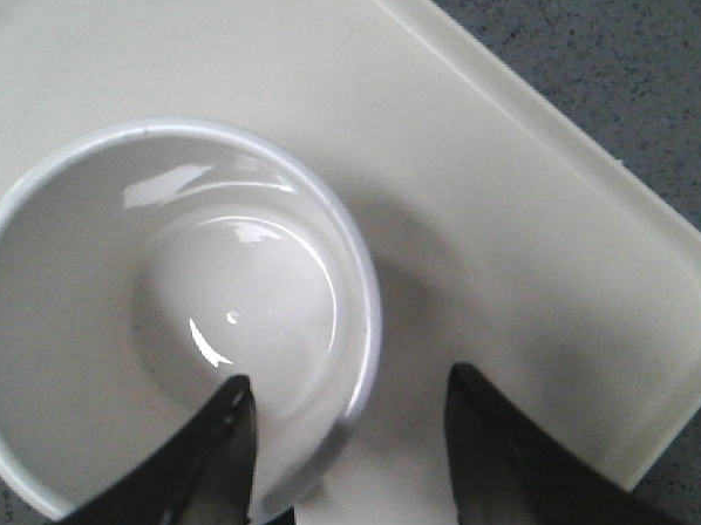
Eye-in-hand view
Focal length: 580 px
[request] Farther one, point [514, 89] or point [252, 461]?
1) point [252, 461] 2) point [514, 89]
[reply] 2
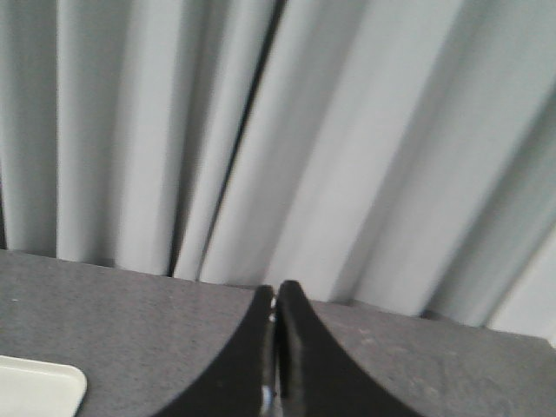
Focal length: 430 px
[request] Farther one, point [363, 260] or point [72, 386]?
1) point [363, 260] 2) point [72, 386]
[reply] 1
